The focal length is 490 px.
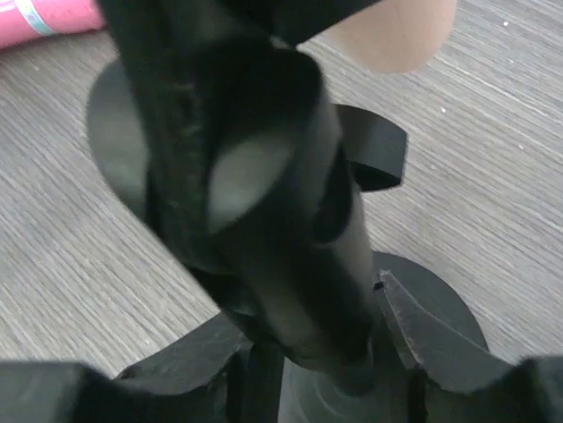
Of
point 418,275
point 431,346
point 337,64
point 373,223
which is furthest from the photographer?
point 337,64

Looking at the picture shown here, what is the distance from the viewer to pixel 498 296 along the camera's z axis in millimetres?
208

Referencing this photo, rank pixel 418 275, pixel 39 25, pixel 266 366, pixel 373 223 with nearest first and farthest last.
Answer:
1. pixel 266 366
2. pixel 418 275
3. pixel 373 223
4. pixel 39 25

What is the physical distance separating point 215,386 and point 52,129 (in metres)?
0.277

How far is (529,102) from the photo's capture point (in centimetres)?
24.4

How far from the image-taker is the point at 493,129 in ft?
0.793

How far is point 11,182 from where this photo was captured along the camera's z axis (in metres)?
0.292

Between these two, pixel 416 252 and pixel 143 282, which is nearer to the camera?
pixel 416 252

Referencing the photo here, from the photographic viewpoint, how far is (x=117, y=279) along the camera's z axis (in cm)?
25.2

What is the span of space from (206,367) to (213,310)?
0.166 m

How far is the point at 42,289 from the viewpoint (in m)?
0.259

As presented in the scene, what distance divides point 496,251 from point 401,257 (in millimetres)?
45

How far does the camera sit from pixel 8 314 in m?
0.257

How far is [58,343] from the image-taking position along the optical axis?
0.245m

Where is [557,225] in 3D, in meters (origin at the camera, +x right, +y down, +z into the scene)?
(0.129, 0.006, 0.215)

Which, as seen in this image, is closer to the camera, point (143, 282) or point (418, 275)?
point (418, 275)

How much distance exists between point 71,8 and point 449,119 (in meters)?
0.228

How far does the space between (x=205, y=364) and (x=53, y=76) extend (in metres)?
0.298

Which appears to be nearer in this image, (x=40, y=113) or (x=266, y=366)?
(x=266, y=366)

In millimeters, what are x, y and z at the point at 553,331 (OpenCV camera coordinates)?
(117, 52, 197)

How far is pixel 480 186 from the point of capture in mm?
231

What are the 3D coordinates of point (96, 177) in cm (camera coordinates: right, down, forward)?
(-10.0, -1.9, 28.1)

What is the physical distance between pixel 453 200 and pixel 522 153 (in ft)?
0.143
